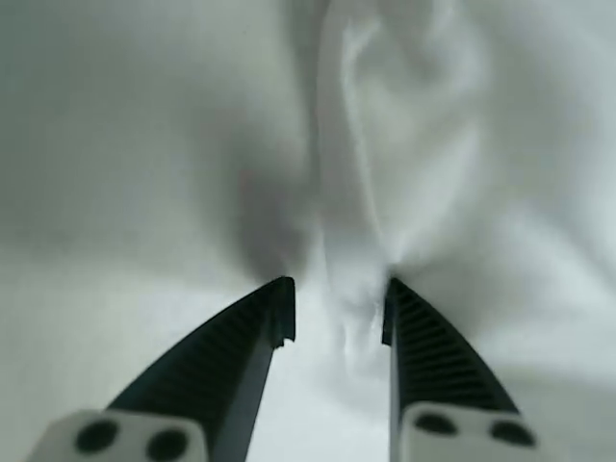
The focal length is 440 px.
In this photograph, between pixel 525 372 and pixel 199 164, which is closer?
pixel 199 164

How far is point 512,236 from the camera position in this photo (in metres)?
0.13

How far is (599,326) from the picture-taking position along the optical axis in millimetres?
137

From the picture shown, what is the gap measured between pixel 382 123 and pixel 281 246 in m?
0.04

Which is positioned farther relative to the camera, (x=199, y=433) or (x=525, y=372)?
(x=525, y=372)

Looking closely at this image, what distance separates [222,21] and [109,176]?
49 millimetres

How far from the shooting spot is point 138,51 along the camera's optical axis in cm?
10.4

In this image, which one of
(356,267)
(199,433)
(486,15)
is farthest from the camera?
(356,267)

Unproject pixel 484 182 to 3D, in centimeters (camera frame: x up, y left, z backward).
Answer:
(1.2, -5.0, -12.0)

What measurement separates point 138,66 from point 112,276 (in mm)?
60

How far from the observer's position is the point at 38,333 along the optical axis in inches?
5.29

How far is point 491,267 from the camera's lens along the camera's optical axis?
12.8 centimetres

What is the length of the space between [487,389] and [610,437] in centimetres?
10.5

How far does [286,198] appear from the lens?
121 millimetres

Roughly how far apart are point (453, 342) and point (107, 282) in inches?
3.79

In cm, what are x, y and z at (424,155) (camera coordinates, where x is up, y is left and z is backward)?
(1.8, -3.2, -11.5)

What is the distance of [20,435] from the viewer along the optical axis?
0.490 ft

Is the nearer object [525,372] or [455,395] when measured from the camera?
[455,395]

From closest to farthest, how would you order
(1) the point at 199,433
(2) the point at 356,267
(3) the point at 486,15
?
1. (1) the point at 199,433
2. (3) the point at 486,15
3. (2) the point at 356,267

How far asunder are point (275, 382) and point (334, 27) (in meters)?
0.11

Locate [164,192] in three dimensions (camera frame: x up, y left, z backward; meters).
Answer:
(0.009, 0.037, -0.118)

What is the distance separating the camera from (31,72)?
0.344ft

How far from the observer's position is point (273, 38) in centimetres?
10.5
